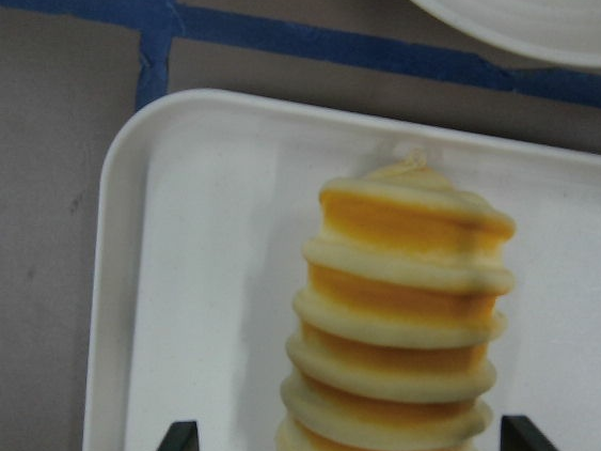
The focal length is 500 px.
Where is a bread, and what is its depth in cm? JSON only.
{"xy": [404, 315], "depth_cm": 13.4}
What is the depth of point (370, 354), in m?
0.138
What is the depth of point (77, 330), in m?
0.181
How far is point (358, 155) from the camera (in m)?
0.164
